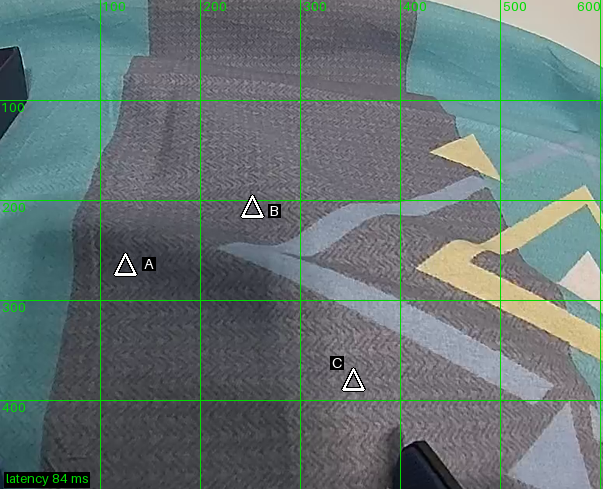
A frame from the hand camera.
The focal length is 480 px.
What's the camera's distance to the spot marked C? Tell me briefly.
Approximately 12.7 cm.
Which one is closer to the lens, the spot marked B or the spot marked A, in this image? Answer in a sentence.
The spot marked A is nearer the lens.
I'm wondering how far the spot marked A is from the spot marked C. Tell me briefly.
Estimated: 7.7 cm.
